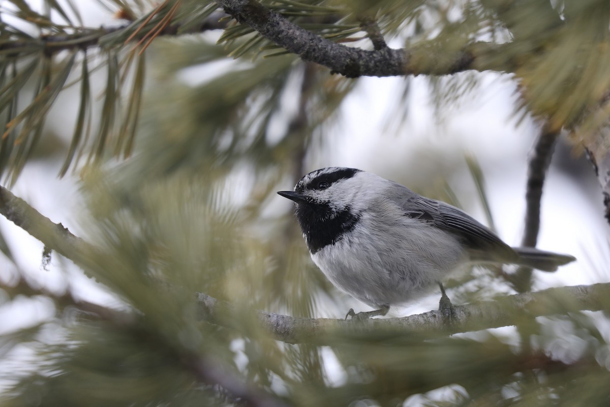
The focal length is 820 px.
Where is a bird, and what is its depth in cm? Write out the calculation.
Location: (392, 237)
Edge pixels: (280, 193), (573, 259)
Size in pixels = √((573 − 280)² + (259 − 193)²) = 300 px
True size ≈ 12.6 cm
Depth = focal length × true size ÷ size in pixels = 820 × 12.6 ÷ 300 = 34.4 cm
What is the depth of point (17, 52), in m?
0.279
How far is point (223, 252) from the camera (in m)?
0.247
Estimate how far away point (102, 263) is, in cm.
21.6
